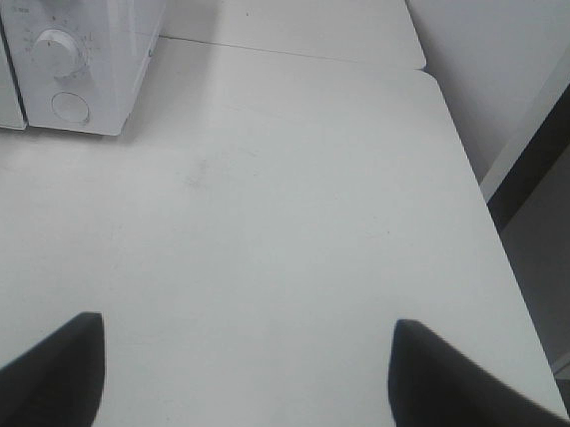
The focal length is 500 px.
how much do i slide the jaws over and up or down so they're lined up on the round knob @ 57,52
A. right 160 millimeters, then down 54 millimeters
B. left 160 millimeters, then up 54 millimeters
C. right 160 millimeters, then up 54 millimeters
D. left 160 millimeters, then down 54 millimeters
B.
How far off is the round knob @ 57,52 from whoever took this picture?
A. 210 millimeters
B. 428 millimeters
B.
